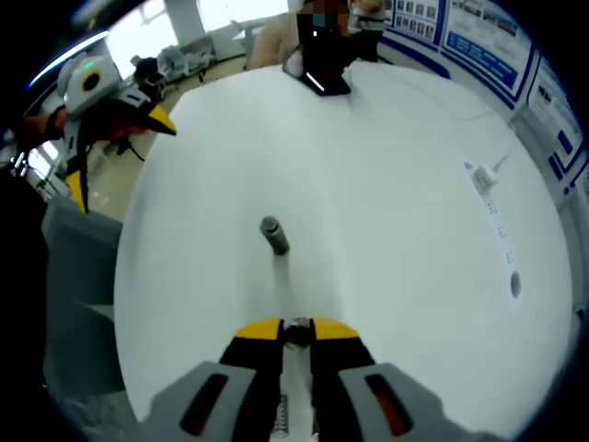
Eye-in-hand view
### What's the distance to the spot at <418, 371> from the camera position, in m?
approx. 0.122 m

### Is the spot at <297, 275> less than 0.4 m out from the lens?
yes

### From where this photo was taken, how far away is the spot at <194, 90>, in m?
approx. 0.406 m

